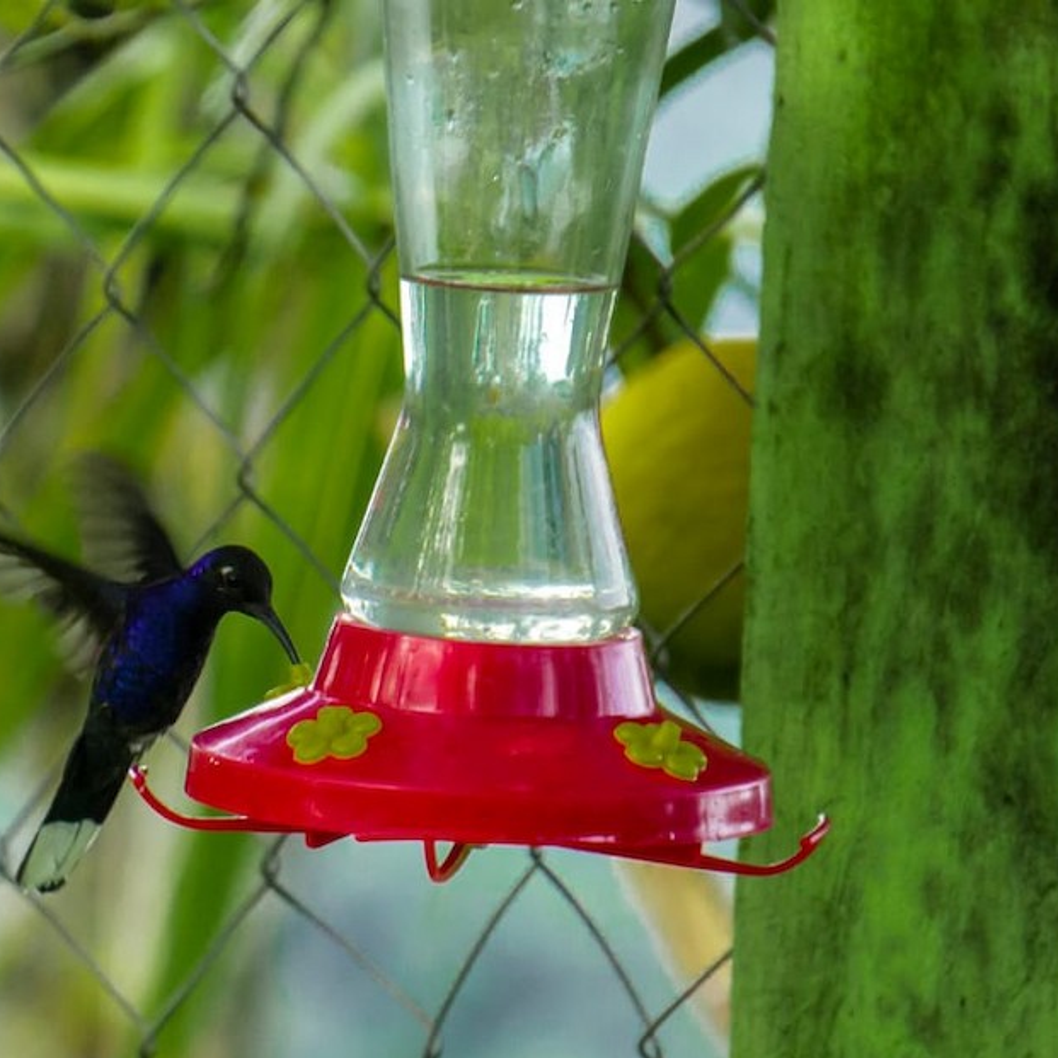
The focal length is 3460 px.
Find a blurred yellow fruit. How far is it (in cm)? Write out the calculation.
Position in the image: (687, 505)
Endpoints: (682, 341), (694, 694)
Size in pixels = √((694 − 682)² + (694 − 341)²) = 353 px
Actual size ≈ 12.6 cm
Depth = focal length × actual size / size in pixels = 3460 × 12.6 / 353 = 123.5 cm
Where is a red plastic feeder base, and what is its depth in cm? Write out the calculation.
Position in the image: (483, 752)
Endpoints: (138, 782), (825, 827)
Size in pixels = √((825 − 138)² + (827 − 782)²) = 688 px
Actual size ≈ 19.3 cm
Depth = focal length × actual size / size in pixels = 3460 × 19.3 / 688 = 97.1 cm
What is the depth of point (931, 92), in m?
1.046
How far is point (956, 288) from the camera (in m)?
1.047
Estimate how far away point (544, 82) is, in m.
1.198
